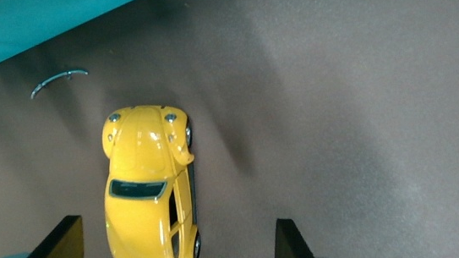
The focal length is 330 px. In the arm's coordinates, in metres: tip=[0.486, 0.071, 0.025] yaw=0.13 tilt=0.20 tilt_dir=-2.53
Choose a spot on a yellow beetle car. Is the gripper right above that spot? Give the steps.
Yellow beetle car: at (150, 192)
Where the gripper would land: (186, 222)
Gap right in the image ≈ -0.016 m
Gap up in the image ≈ 0.021 m
Image right, in the arm's axes = (cos(yaw), sin(yaw)) = (cos(0.13), sin(0.13)) = (0.992, 0.130)
Image up, in the arm's axes = (-sin(yaw), cos(yaw)) = (-0.130, 0.992)
Move = gap right × image right + gap up × image up = -0.016 × (0.992, 0.130) + 0.021 × (-0.130, 0.992) = (-0.019, 0.019) m
Target = tip + move = (0.486, 0.071) + (-0.019, 0.019) = (0.467, 0.090) m
Distance to move = √((-0.019)² + 0.019²) = 0.027 m
Lined up (within 0.02 m)? 0.027 ≥ 0.02, so no
